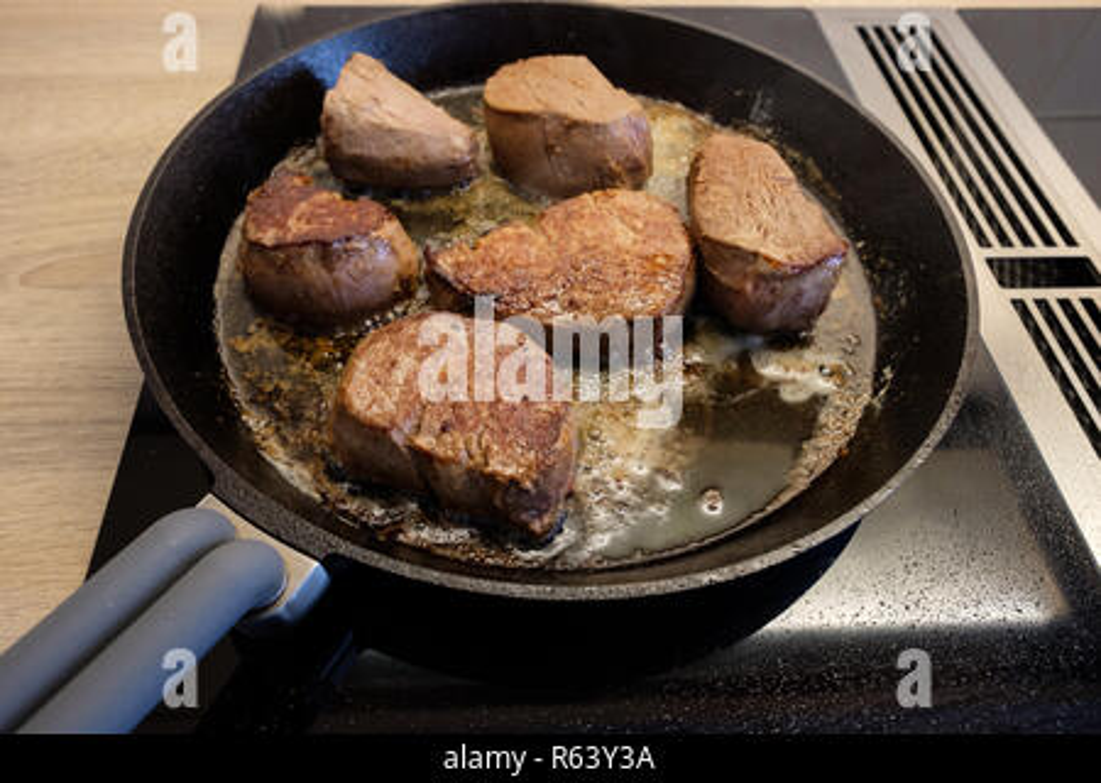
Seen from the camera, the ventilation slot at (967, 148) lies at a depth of 20.7 inches.
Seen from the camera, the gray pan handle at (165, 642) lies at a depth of 11.5 inches.
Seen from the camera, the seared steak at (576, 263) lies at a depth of 16.3 inches.
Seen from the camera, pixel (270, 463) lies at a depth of 15.0 inches.
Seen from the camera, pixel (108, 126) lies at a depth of 20.5 inches.
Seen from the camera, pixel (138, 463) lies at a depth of 15.3 inches.
